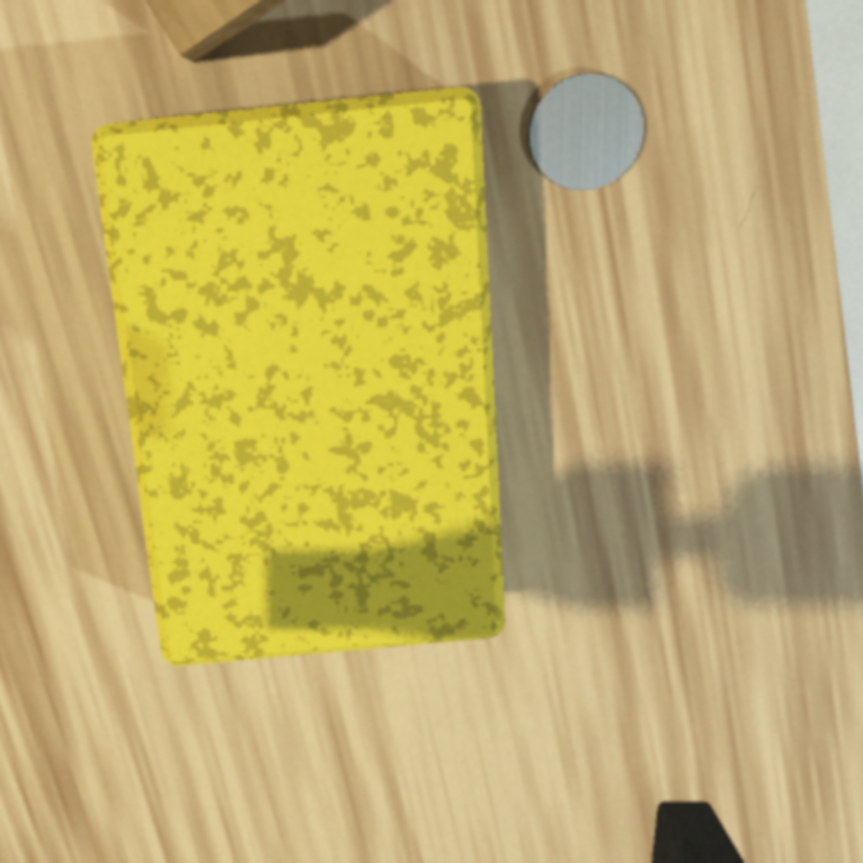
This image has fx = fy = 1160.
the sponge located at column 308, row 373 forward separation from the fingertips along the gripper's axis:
7.8 centimeters
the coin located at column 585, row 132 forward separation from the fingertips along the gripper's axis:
10.2 centimeters
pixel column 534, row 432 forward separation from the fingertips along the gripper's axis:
10.4 centimeters
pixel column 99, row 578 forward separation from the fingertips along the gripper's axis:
10.2 centimeters
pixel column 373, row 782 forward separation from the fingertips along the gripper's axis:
10.3 centimeters
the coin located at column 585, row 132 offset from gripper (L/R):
right by 5.5 centimeters
